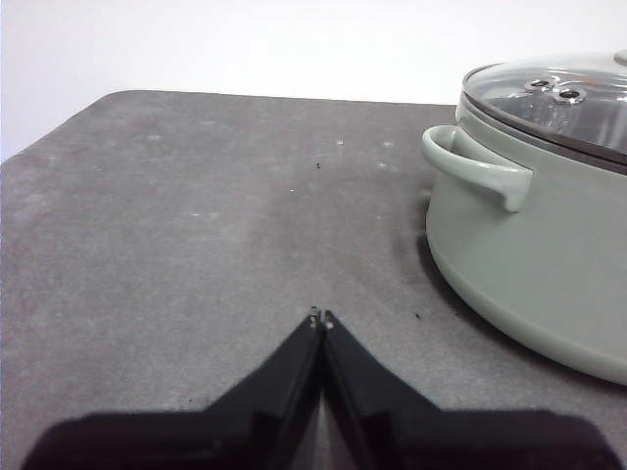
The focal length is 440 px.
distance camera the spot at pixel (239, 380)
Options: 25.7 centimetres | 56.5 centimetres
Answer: 25.7 centimetres
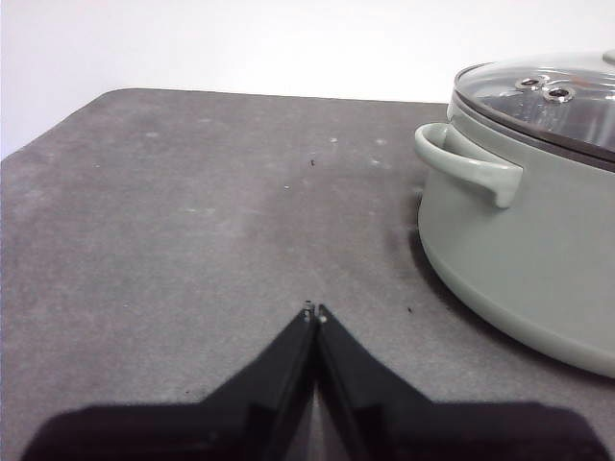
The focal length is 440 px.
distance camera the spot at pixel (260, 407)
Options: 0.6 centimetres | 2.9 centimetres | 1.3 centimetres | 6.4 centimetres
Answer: 6.4 centimetres
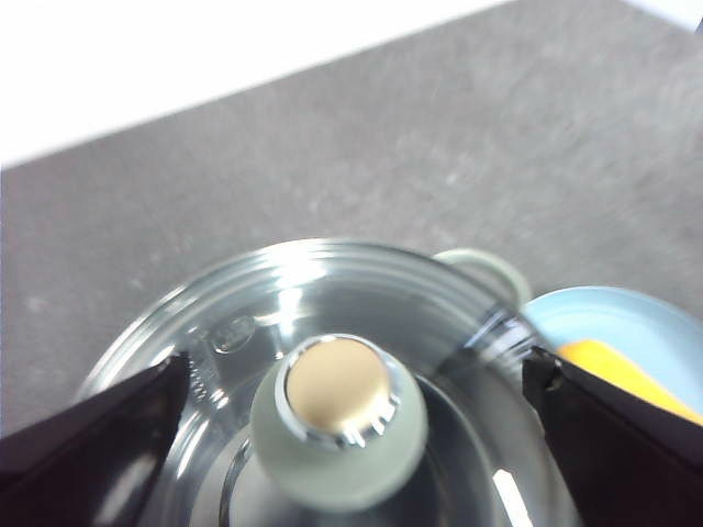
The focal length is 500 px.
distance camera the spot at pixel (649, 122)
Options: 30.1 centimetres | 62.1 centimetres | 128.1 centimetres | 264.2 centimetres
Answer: 62.1 centimetres
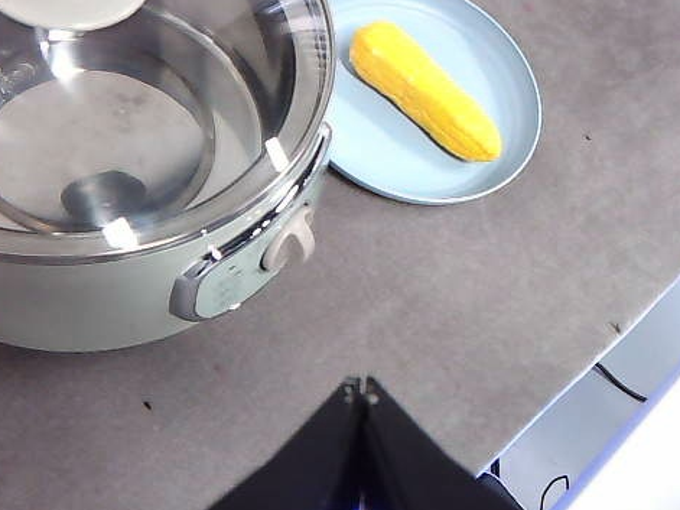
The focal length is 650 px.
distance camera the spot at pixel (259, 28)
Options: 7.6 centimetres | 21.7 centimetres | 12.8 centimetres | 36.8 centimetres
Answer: 36.8 centimetres
